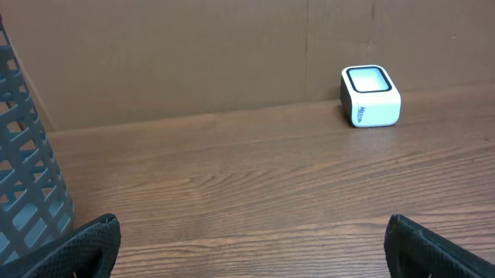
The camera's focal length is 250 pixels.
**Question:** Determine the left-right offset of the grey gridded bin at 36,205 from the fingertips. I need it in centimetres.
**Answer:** 20.4 left

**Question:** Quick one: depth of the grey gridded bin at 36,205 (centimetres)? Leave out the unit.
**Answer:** 24.1

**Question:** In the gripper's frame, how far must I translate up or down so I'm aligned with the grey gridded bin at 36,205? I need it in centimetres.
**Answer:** 9.1 down

